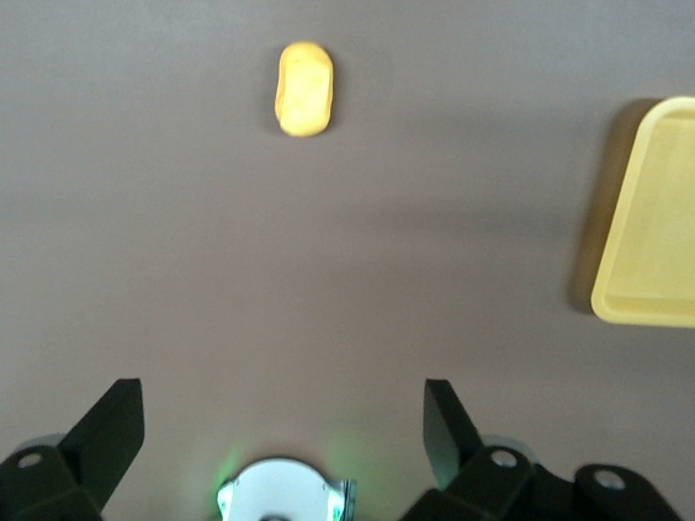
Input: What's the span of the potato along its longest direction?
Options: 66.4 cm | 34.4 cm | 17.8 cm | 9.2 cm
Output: 9.2 cm
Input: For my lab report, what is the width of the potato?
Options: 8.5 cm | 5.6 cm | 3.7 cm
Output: 5.6 cm
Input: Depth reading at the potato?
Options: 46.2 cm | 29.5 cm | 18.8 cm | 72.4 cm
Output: 46.2 cm
